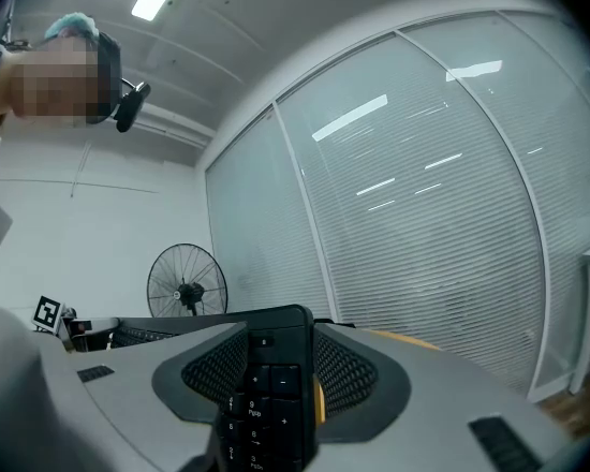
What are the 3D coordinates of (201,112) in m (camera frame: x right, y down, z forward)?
(-1.122, -1.534, 1.523)

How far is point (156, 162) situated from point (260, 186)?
130.8 cm

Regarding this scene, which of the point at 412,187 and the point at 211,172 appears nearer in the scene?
the point at 412,187

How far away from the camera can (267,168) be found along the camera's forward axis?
1.121m

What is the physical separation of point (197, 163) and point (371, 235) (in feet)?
6.740

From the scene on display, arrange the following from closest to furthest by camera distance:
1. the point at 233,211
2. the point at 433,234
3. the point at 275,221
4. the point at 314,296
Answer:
the point at 433,234
the point at 314,296
the point at 275,221
the point at 233,211

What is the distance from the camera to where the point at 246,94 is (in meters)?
1.365

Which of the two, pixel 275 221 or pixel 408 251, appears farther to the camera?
pixel 275 221

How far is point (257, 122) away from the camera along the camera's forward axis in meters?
1.228

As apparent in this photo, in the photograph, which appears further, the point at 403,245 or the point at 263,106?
the point at 263,106

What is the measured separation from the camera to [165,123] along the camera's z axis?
52.55 inches

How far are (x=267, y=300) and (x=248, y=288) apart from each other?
0.661ft

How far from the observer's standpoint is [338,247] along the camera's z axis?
0.816 m

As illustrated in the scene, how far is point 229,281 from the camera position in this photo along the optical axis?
127.1 cm

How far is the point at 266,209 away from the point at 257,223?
12.1cm

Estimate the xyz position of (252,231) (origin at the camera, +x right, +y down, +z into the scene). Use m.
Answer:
(-0.309, -0.036, 1.155)

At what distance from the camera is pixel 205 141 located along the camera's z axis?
1.703m

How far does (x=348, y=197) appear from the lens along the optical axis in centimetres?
80.6

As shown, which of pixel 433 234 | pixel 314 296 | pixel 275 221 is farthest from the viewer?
pixel 275 221

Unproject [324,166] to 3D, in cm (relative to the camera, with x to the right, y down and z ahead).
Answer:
(17.1, -39.6, 88.6)

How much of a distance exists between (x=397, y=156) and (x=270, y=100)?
114.0 cm

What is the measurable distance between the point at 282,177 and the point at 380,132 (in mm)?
638

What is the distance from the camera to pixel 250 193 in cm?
119.8
